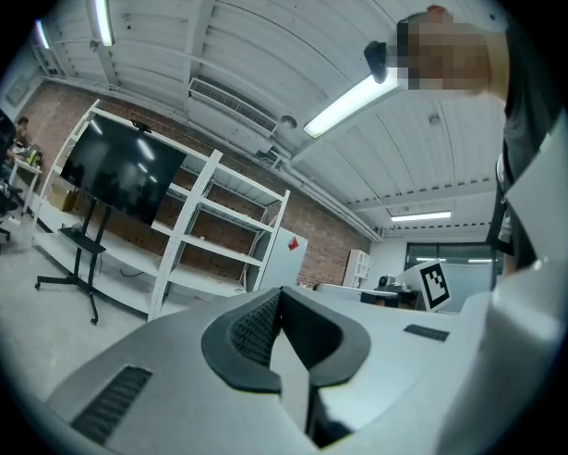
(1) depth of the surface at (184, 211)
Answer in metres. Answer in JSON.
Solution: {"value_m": 1.140}
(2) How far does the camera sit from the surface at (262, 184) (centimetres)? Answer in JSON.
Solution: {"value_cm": 226.9}
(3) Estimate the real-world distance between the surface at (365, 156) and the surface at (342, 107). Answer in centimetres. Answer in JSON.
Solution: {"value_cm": 109.6}
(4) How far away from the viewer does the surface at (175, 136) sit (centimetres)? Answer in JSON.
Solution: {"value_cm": 153.2}
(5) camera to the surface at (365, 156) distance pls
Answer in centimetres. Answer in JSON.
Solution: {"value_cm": 178.9}
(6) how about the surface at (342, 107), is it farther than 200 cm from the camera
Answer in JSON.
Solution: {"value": false}
